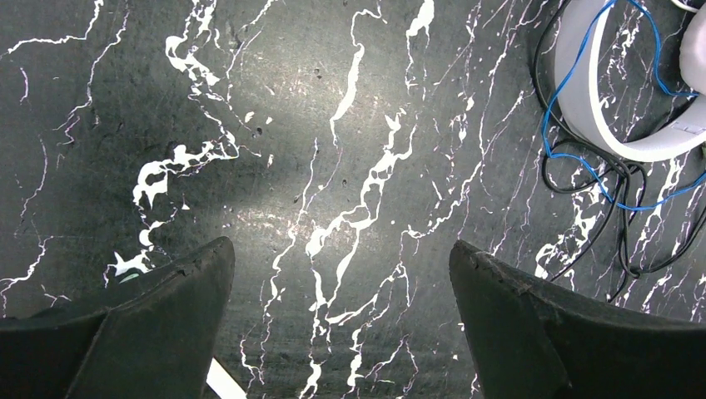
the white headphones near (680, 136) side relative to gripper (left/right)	right
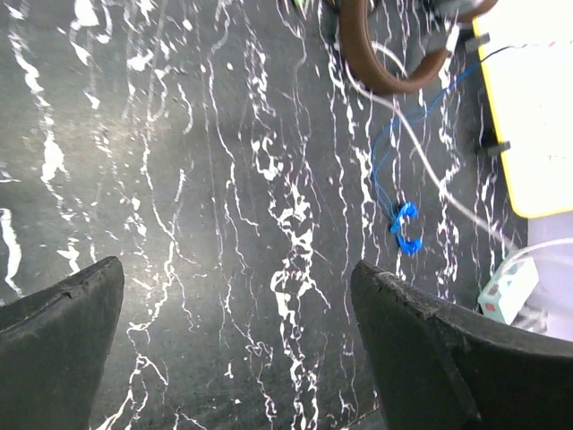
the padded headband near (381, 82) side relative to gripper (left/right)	right
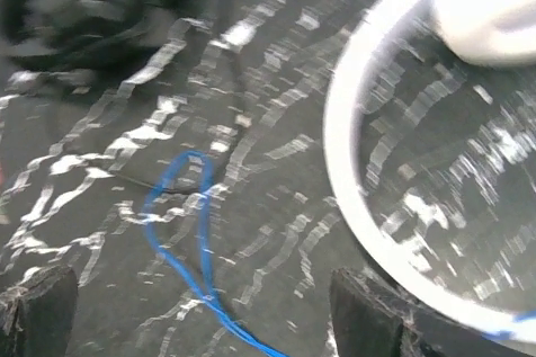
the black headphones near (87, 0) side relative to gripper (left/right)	left
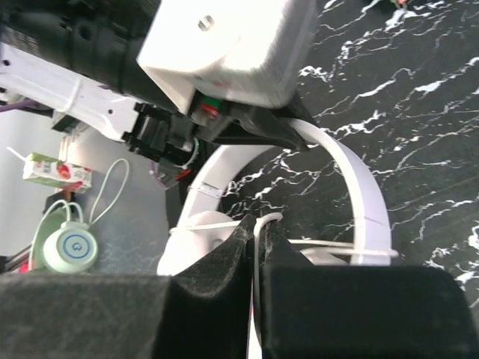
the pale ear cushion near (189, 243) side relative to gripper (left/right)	left
